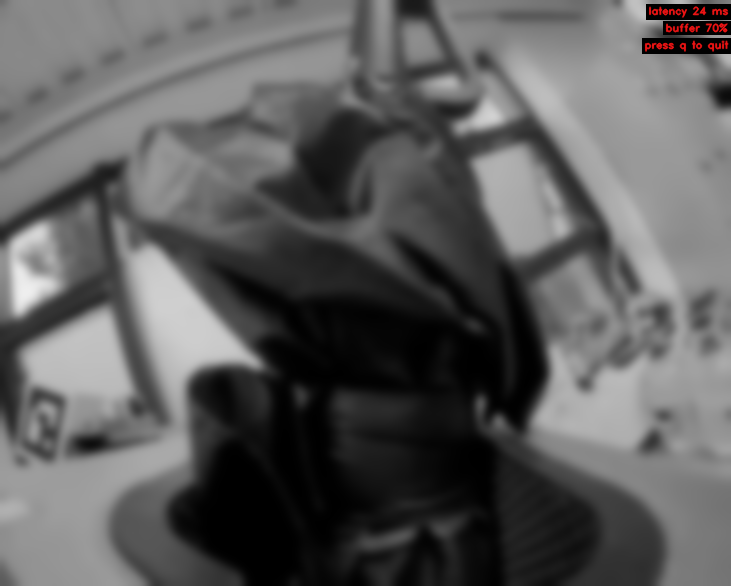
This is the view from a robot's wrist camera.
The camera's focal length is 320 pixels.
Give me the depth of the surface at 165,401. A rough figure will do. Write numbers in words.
one hundred thirty-eight centimetres
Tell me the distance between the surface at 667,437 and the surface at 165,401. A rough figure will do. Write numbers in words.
two hundred thirty-one centimetres
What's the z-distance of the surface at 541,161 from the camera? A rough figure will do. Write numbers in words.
one hundred eighty-five centimetres
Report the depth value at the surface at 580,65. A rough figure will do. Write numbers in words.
one hundred sixty-four centimetres
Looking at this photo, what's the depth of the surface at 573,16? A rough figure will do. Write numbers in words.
one hundred eighty-two centimetres
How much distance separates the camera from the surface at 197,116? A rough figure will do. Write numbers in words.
one hundred fifty-four centimetres
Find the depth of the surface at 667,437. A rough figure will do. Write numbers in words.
one hundred five centimetres
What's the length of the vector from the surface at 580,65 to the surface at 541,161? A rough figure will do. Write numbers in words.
seventy-nine centimetres
